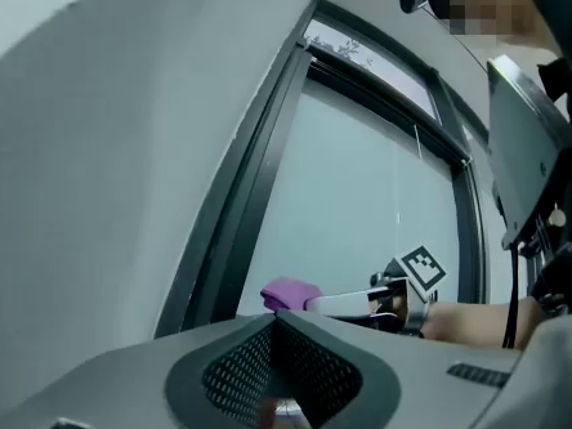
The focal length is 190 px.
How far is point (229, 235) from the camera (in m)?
0.298
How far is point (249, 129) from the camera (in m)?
0.331
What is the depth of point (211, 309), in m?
0.258
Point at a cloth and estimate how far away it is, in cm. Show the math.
Pixel: (290, 293)
Edges: (260, 293), (321, 293)
Size in the image = 321 − 260 = 61 px
Actual size ≈ 8.4 cm
Depth = focal length × actual size / size in the image = 190 × 8.4 / 61 = 26.2 cm
